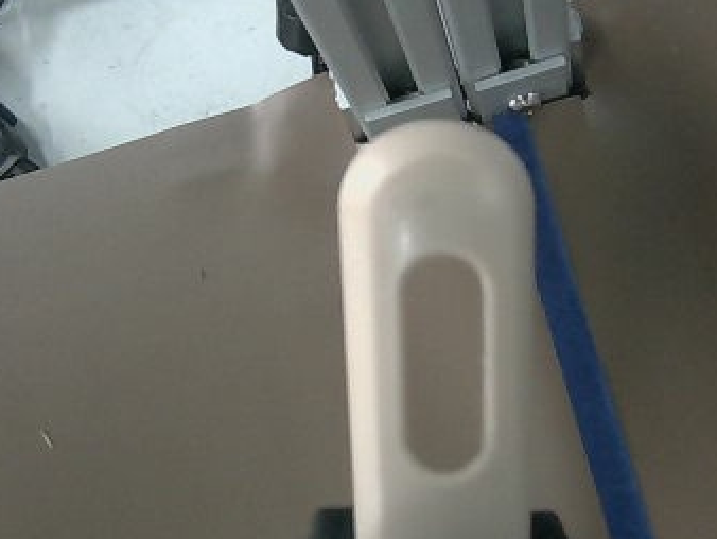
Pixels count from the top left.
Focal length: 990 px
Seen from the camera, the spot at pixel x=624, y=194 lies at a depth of 27.2 centimetres.
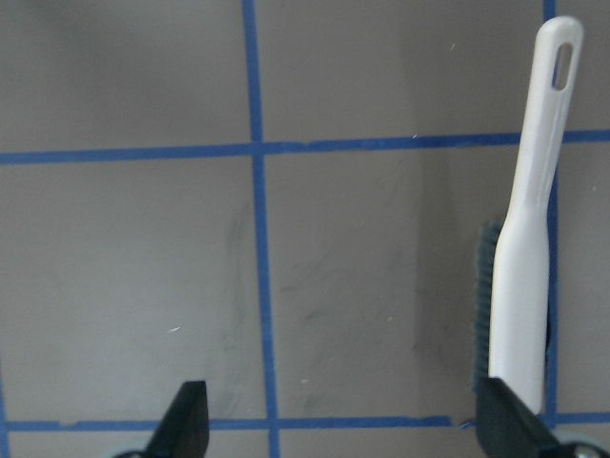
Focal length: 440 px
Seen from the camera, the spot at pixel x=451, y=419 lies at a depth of 37.7 centimetres.
